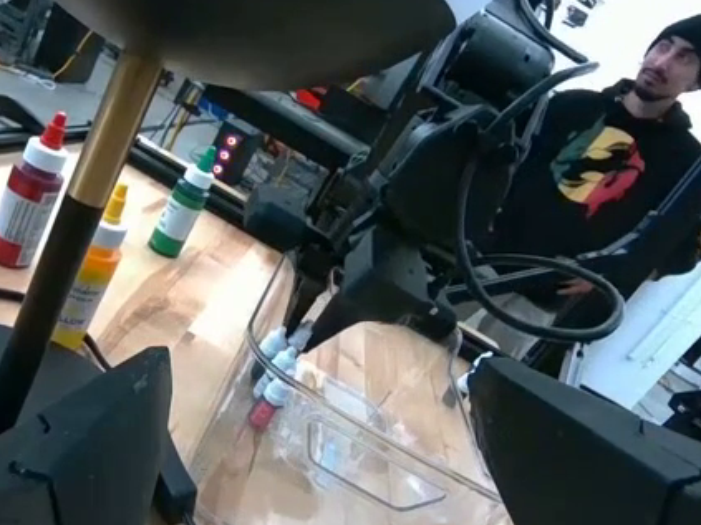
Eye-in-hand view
I need to line up with the bottle located at column 35, row 181. How far sideways in m?
left: 0.189
